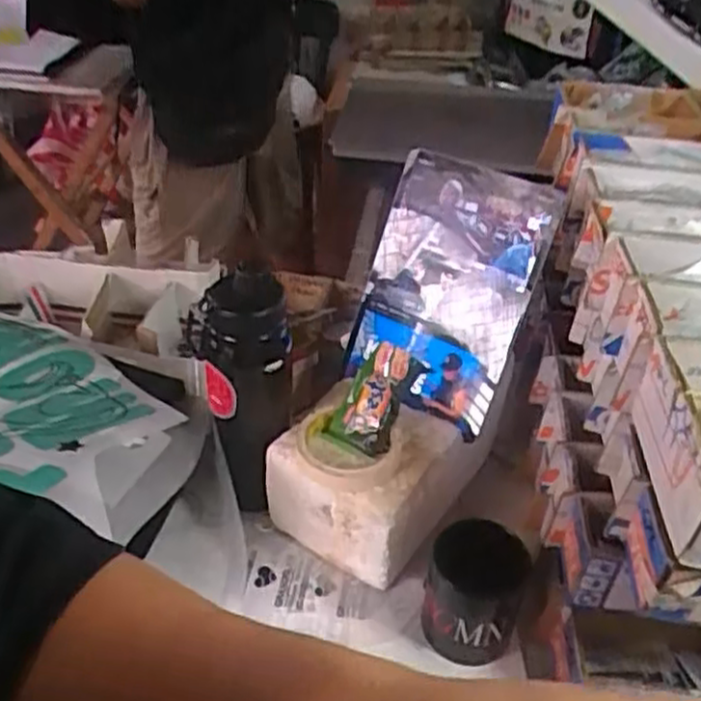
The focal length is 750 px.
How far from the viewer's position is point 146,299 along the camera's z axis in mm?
958

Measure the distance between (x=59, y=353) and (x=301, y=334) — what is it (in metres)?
0.272

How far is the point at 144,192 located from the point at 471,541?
123.2 cm

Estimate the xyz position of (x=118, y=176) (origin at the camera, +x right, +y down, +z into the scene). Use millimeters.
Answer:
(-822, -614, 2668)

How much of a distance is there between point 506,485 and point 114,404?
41.0cm

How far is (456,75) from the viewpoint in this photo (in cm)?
254.2

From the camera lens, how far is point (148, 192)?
64.65 inches

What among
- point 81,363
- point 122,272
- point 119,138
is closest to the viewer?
point 81,363

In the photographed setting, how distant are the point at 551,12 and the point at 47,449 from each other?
186.3 cm

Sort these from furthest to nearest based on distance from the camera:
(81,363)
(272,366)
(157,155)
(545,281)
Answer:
1. (157,155)
2. (545,281)
3. (81,363)
4. (272,366)

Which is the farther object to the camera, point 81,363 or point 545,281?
point 545,281

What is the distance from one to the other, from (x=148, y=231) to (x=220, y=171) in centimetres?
22.7

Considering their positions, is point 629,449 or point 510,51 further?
point 510,51

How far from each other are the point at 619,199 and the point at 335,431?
0.331m

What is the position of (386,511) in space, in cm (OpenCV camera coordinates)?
(3.1, 13.9, 65.1)

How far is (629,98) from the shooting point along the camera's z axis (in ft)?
3.020

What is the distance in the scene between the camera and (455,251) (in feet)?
2.480

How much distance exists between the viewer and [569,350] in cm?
78.0

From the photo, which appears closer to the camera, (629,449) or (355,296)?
(629,449)

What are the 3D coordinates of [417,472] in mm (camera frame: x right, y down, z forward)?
(60, 111, 684)

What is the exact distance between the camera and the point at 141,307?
3.179 ft

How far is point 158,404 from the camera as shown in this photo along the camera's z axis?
2.283 ft

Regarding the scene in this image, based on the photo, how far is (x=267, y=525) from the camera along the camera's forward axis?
0.764 meters
